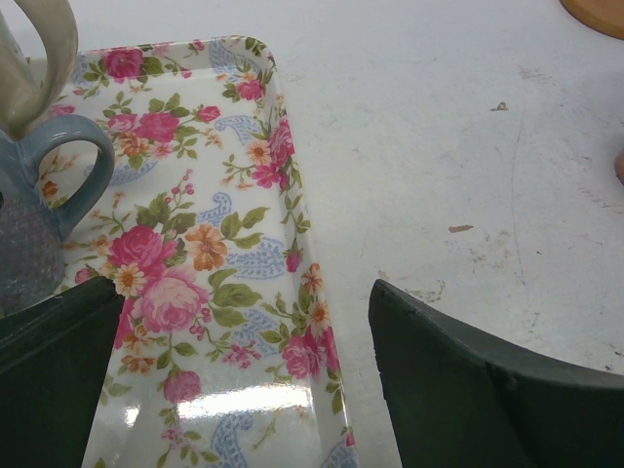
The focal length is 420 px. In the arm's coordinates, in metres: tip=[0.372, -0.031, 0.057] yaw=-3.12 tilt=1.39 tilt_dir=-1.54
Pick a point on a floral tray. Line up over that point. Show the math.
Floral tray: pixel (223, 389)
Going straight down, the gripper lands at: (245, 327)
Offset right in the image ≈ -0.009 m
Offset up in the image ≈ -0.027 m
Image right, in the arm's axes = (cos(yaw), sin(yaw)) = (cos(-3.12), sin(-3.12)) = (-1.000, -0.022)
Image up, in the arm's axes = (-sin(yaw), cos(yaw)) = (0.022, -1.000)
Move = offset right * image right + offset up * image up = -0.009 * (-1.000, -0.022) + (-0.027) * (0.022, -1.000) = (0.008, 0.027) m
New position = tip + move = (0.372, -0.031) + (0.008, 0.027) = (0.380, -0.004) m
Length of the move = sqrt(0.008^2 + 0.027^2) = 0.028 m
Already lined up (within 0.02 m)? 0.028 >= 0.02, so no
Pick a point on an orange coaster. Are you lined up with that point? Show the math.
Orange coaster: pixel (610, 21)
Going straight down, the gripper lands at: (245, 327)
Offset right in the image ≈ 0.235 m
Offset up in the image ≈ 0.204 m
Image right, in the arm's axes = (cos(yaw), sin(yaw)) = (cos(-3.12), sin(-3.12)) = (-1.000, -0.022)
Image up, in the arm's axes = (-sin(yaw), cos(yaw)) = (0.022, -1.000)
Move = offset right * image right + offset up * image up = 0.235 * (-1.000, -0.022) + 0.204 * (0.022, -1.000) = (-0.231, -0.209) m
New position = tip + move = (0.372, -0.031) + (-0.231, -0.209) = (0.141, -0.240) m
Length of the move = sqrt((-0.231)^2 + (-0.209)^2) = 0.312 m
Lined up (within 0.02 m)? 0.312 >= 0.02, so no
